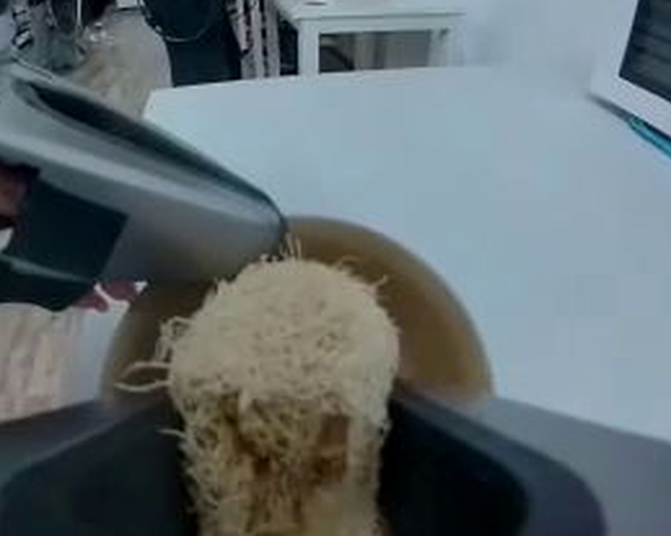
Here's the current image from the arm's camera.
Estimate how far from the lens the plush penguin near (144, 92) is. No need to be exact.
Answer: can't see any plush penguin
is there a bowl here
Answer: yes
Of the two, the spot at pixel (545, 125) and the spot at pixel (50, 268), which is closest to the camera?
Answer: the spot at pixel (50, 268)
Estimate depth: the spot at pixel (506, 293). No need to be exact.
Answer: 10 inches
